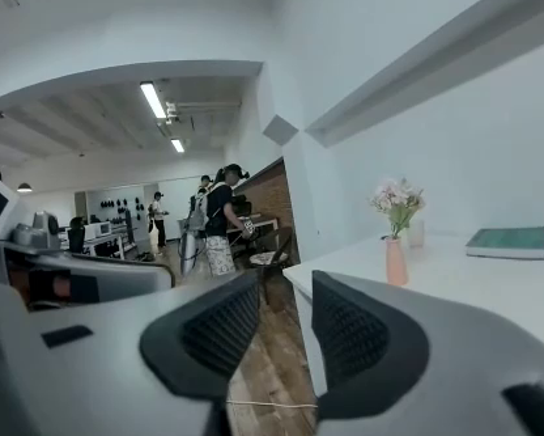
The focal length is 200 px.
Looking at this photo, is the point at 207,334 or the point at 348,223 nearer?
the point at 207,334

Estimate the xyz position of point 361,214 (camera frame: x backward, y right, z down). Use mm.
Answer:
(-1158, 551, -11)

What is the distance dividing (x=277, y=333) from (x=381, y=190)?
55.00 inches

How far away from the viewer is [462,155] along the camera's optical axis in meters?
0.522

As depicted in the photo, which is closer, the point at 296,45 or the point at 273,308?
the point at 296,45

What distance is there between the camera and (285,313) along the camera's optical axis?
1.720 meters

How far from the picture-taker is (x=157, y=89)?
2547mm

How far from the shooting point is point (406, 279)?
1.580ft

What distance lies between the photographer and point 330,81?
88.4cm

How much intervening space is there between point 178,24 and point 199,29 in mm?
184

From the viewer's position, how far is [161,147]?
16.529 ft

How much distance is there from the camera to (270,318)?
65.85 inches

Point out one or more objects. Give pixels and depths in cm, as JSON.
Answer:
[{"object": "vase", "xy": [396, 262], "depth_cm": 48.2}]

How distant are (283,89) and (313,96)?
0.298 m

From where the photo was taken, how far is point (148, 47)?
988 mm

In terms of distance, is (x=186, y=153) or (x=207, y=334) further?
(x=186, y=153)

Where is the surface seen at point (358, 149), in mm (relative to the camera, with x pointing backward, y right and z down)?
(-1038, 511, -384)

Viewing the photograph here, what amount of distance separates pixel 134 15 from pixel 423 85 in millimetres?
2123
